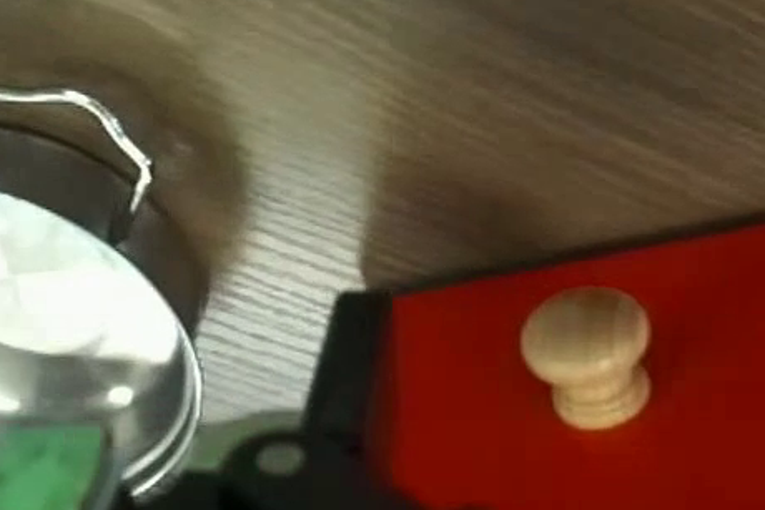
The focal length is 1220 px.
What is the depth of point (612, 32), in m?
0.247
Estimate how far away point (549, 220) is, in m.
0.276
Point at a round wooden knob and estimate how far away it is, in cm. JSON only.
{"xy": [587, 329], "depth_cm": 22.3}
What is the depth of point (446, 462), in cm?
23.0
